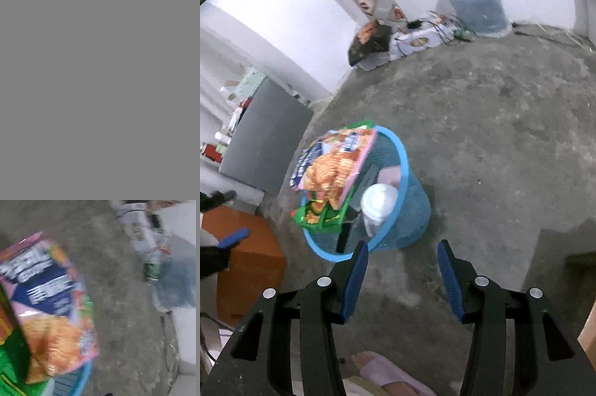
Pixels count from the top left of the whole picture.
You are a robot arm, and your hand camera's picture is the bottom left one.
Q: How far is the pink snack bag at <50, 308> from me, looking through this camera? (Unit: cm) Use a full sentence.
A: The camera is separated from the pink snack bag at <50, 308> by 27.4 cm.
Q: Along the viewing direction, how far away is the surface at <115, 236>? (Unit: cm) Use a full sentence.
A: From the viewpoint of this photo, the surface at <115, 236> is 91.8 cm away.
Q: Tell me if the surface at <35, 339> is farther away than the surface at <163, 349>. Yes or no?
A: No.
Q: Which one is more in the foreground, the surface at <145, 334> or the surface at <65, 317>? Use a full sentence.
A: The nearer to the camera, of the surface at <145, 334> and the surface at <65, 317>, is the surface at <65, 317>.
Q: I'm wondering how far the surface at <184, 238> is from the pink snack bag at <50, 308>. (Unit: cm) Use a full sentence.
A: Taking depth into account, the pink snack bag at <50, 308> and the surface at <184, 238> are 106.9 cm apart.
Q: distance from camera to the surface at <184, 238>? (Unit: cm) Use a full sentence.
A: Seen from the camera, the surface at <184, 238> lies at a depth of 111.6 cm.
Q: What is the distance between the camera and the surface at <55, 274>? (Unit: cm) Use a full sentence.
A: The surface at <55, 274> sits 29.7 cm from the camera.
